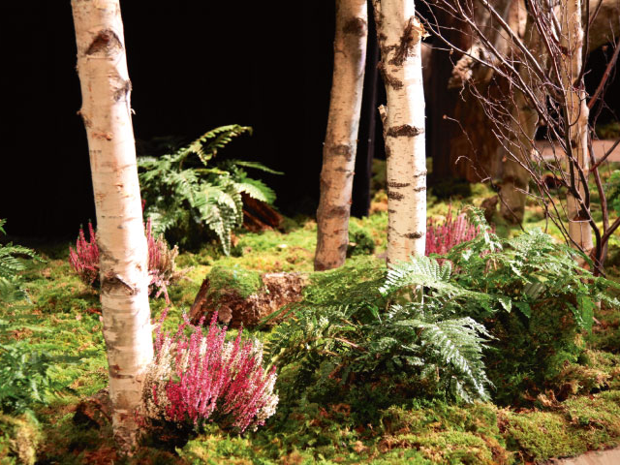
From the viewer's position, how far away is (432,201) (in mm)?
7957

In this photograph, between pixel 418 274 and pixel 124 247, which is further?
pixel 418 274

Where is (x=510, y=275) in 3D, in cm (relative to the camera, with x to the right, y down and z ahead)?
(137, 30, 363)

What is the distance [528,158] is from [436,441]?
8.19 feet

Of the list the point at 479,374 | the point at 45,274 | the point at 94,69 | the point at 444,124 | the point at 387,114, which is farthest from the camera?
the point at 444,124

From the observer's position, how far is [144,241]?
2.76 m

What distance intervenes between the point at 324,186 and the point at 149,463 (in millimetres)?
3424

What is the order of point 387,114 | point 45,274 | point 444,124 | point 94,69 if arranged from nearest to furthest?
point 94,69
point 387,114
point 45,274
point 444,124

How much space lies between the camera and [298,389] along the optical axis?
3.31 meters

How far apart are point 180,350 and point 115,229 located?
847 mm

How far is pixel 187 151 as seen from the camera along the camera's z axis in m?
6.61

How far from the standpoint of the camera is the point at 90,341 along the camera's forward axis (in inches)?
162

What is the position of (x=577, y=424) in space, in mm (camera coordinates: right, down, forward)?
(1651, 1185, 3253)

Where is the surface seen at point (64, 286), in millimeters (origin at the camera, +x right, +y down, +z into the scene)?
(-2375, 520, 5114)

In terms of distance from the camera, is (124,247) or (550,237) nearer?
(124,247)

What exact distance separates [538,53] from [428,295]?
3.63 meters

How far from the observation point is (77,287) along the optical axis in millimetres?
5090

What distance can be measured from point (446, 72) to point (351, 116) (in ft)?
11.4

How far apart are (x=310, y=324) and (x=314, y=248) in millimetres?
3296

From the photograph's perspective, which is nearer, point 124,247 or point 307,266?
point 124,247

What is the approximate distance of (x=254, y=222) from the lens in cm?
713

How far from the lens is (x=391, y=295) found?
3622 mm

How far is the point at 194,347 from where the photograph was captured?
2.95 metres
